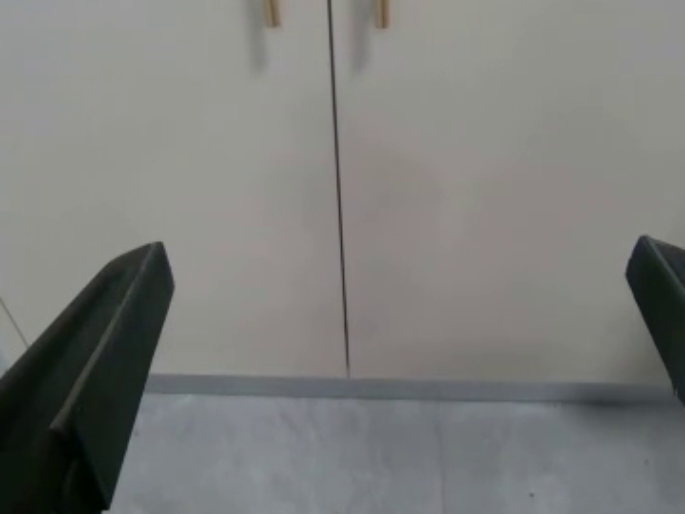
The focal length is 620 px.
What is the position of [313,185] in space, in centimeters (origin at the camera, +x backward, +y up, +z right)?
(-60.1, 6.8, -2.8)

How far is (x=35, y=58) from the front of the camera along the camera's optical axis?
0.53m

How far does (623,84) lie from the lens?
0.52m

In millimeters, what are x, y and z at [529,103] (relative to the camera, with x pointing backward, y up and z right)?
(-532, 132, 163)

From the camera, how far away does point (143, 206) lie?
62.6cm

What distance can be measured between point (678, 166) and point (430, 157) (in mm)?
231

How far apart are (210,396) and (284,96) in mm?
517

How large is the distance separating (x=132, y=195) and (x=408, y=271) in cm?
29.6

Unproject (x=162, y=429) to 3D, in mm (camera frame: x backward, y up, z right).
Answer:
(-856, -245, -254)

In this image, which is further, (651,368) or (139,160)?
(651,368)

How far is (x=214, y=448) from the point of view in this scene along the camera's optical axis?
83.0 centimetres

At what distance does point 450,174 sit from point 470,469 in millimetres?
418

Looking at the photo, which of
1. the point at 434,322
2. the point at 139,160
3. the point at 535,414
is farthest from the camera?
the point at 535,414

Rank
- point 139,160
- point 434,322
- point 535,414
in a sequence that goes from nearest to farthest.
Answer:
point 139,160
point 434,322
point 535,414

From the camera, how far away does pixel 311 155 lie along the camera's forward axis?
22.81 inches

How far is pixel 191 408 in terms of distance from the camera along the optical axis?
0.88 metres

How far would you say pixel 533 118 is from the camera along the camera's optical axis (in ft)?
1.78

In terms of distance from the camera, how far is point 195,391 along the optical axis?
0.89 m

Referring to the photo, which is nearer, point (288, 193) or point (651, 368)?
point (288, 193)

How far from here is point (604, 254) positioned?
632 millimetres

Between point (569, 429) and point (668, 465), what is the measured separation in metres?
0.13

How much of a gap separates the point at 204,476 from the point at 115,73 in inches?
20.51

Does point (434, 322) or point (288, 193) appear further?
point (434, 322)
